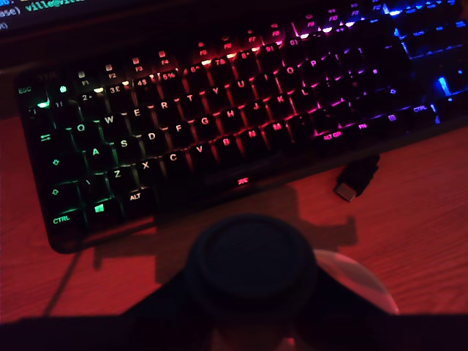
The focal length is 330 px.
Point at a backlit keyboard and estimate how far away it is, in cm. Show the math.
Location: (220, 118)
Endpoints: (228, 25), (271, 185)
Size in pixels = √((271 − 228)² + (185 − 25)²) = 166 px
True size ≈ 12.4 cm
Distance = focal length × true size / size in pixels = 330 × 12.4 / 166 = 24.7 cm
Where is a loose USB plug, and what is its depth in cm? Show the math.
Location: (357, 179)
Endpoints: (341, 197), (372, 155)
Size in pixels = √((372 − 341)² + (197 − 155)²) = 52 px
True size ≈ 4.2 cm
Distance = focal length × true size / size in pixels = 330 × 4.2 / 52 = 26.7 cm
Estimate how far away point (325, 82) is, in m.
0.245
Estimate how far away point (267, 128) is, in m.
0.234
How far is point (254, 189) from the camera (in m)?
0.231
